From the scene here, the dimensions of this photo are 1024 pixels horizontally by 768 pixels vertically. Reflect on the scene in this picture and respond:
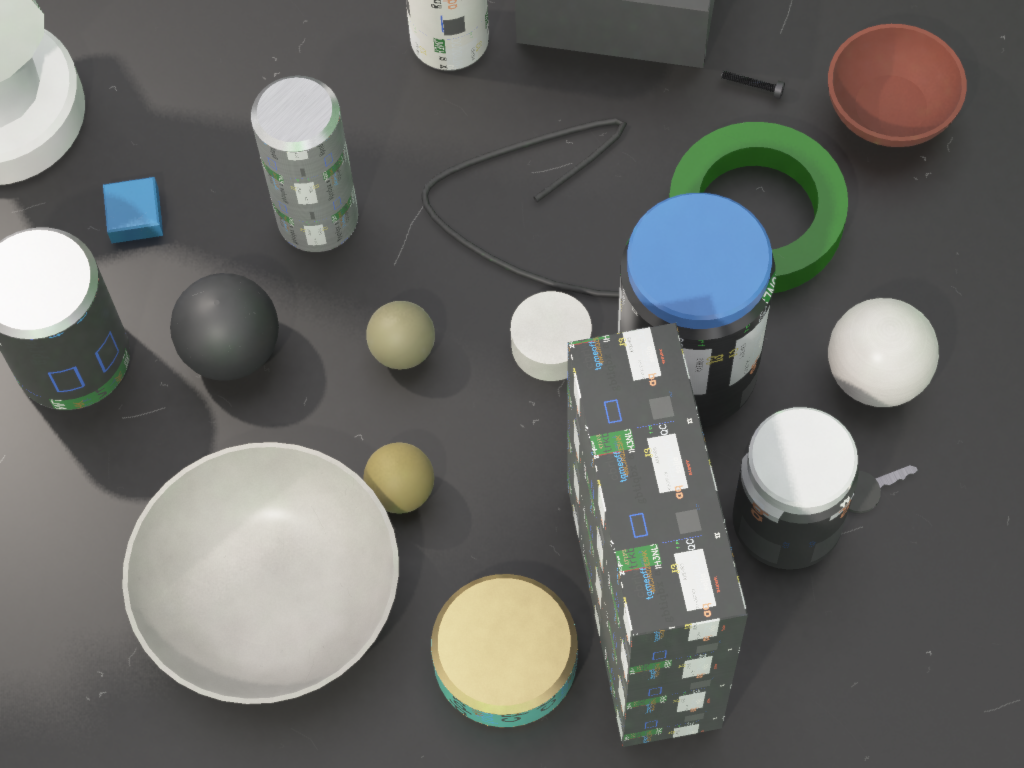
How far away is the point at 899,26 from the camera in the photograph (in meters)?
1.43

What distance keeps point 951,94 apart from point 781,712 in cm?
43.1

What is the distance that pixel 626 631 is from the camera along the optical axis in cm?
110.2

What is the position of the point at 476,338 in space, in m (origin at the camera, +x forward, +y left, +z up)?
(1.377, 0.022, 0.029)

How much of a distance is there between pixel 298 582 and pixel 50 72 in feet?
1.27

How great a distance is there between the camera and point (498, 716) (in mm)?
1246

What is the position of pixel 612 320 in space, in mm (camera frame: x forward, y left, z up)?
(1380, -64, 40)

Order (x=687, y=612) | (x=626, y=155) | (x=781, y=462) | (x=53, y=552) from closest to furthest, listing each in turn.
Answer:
(x=687, y=612), (x=781, y=462), (x=53, y=552), (x=626, y=155)

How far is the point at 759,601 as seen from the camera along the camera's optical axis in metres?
1.30

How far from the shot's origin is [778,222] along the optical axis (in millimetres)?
1406

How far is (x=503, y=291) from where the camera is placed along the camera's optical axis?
1.39m

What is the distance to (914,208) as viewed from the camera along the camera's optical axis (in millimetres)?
1408

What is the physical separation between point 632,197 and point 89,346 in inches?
14.35

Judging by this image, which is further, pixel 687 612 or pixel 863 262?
pixel 863 262

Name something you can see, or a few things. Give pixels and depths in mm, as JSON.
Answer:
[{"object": "key", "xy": [873, 488], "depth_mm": 1324}, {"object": "can", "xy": [58, 320], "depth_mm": 1266}]

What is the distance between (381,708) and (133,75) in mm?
475

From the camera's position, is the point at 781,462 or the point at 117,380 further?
the point at 117,380

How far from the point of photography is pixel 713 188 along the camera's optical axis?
4.652 feet
